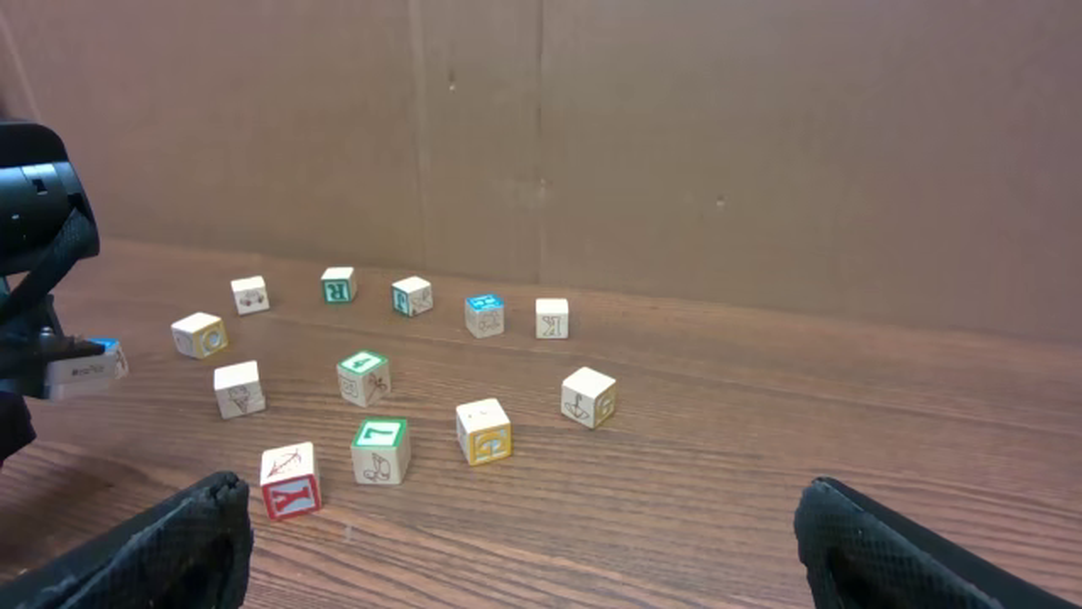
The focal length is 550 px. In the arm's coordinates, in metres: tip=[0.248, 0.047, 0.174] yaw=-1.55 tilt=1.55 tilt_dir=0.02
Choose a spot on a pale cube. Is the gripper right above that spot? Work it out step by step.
Pale cube: pixel (381, 442)
Going straight down, the gripper lands: below the picture
Error right in the picture: about -0.096 m
Error up in the picture: about 0.201 m
Picture right, in the arm's axes = (cos(yaw), sin(yaw)) = (cos(-1.55), sin(-1.55)) = (0.021, -1.000)
Picture up, in the arm's axes = (-sin(yaw), cos(yaw)) = (1.000, 0.021)
Move = error right * picture right + error up * picture up = -0.096 * (0.021, -1.000) + 0.201 * (1.000, 0.021) = (0.199, 0.100) m
New position = tip + move = (0.248, 0.047) + (0.199, 0.100) = (0.447, 0.147) m
Length of the move = sqrt(0.199^2 + 0.100^2) = 0.223 m
Lined up (within 0.02 m)? 0.223 >= 0.02, so no
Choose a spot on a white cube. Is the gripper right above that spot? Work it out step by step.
White cube: pixel (587, 400)
Going straight down, the gripper lands: below the picture
Error right in the picture: about 0.038 m
Error up in the picture: about 0.259 m
Picture right, in the arm's axes = (cos(yaw), sin(yaw)) = (cos(-1.55), sin(-1.55)) = (0.021, -1.000)
Picture up, in the arm's axes = (-sin(yaw), cos(yaw)) = (1.000, 0.021)
Move = error right * picture right + error up * picture up = 0.038 * (0.021, -1.000) + 0.259 * (1.000, 0.021) = (0.260, -0.033) m
New position = tip + move = (0.248, 0.047) + (0.260, -0.033) = (0.508, 0.014) m
Length of the move = sqrt(0.260^2 + (-0.033)^2) = 0.262 m
Lined up (within 0.02 m)? 0.262 >= 0.02, so no
